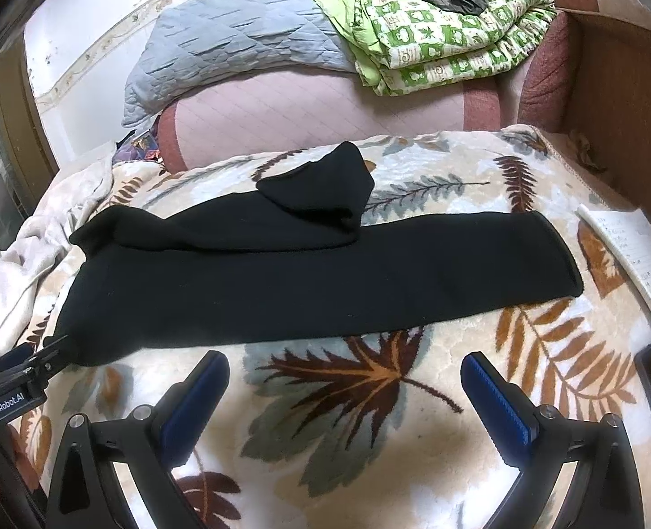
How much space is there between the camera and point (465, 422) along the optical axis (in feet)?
0.432

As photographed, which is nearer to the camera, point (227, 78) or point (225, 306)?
point (225, 306)

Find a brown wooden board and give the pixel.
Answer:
(629, 98)

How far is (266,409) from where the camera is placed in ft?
0.537

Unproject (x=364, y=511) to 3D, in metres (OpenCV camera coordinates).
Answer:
(0.019, 0.137, 0.107)

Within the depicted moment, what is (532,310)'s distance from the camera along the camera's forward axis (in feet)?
0.564

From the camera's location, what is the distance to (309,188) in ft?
0.936

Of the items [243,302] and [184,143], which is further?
[184,143]

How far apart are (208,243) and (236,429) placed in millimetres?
179

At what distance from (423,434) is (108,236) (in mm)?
438

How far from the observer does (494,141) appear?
39.6 centimetres

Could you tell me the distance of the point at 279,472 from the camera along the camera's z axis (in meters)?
0.132

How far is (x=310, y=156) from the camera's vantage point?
44.0 centimetres

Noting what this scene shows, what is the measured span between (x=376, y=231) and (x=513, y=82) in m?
0.504

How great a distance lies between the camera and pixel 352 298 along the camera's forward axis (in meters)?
0.210

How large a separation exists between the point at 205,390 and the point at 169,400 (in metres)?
0.016

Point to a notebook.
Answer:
[634, 260]

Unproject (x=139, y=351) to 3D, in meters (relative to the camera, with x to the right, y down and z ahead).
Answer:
(-0.178, 0.080, 0.210)

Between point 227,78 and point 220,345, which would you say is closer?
point 220,345
